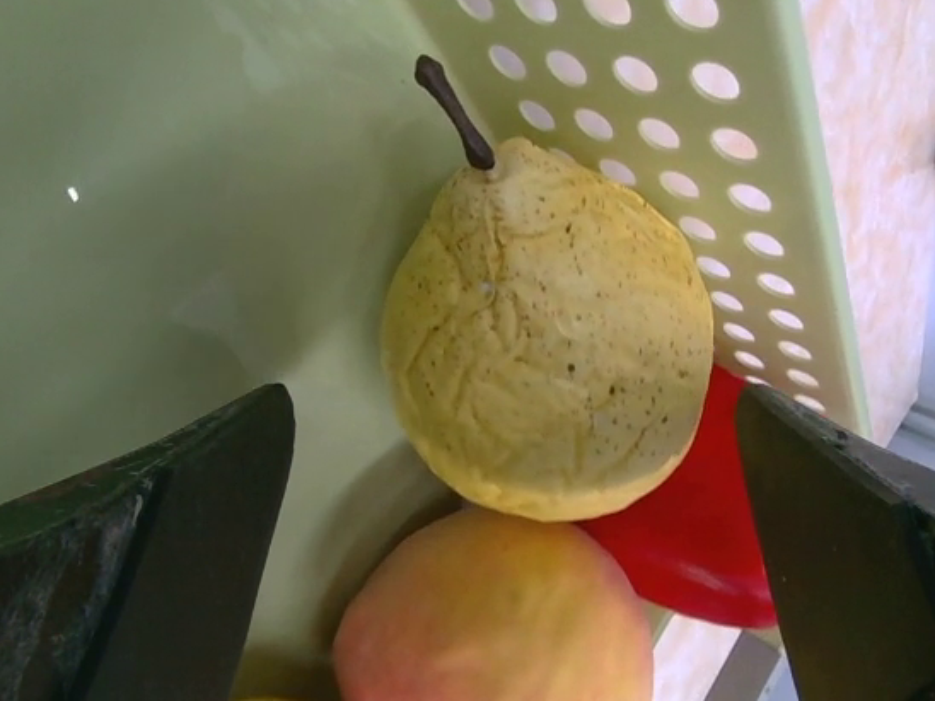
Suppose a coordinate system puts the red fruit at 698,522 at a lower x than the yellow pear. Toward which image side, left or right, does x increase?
left
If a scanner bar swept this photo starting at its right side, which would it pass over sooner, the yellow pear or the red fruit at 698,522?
the red fruit
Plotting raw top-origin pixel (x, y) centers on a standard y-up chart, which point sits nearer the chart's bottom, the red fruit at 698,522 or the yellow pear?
the yellow pear
